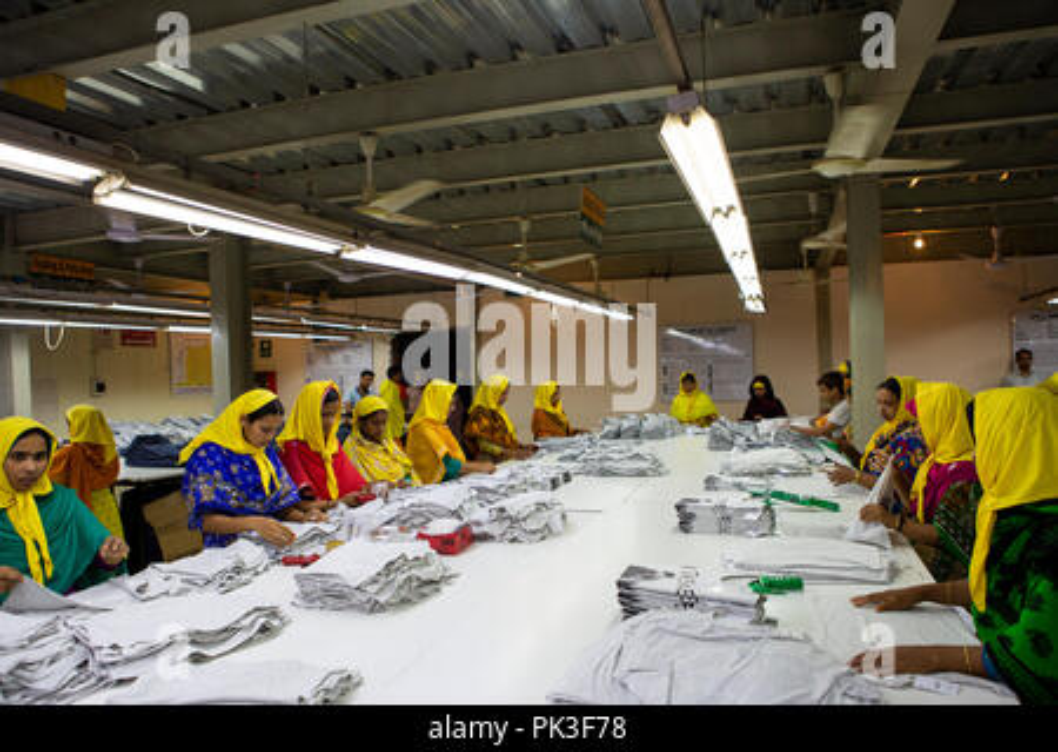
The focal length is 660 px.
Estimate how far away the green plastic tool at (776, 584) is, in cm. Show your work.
Opposite edges: (748, 584), (804, 584)
Physical size across the line of sight ≈ 18.1 cm
Size in pixels = 804 - 748 = 56 px
Distance from the camera = focal length × physical size / size in pixels = 660 × 18.1 / 56 = 213.3 cm
